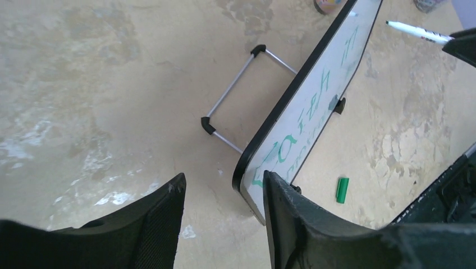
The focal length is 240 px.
Distance from the fingertips to the green marker: 29.4 cm.
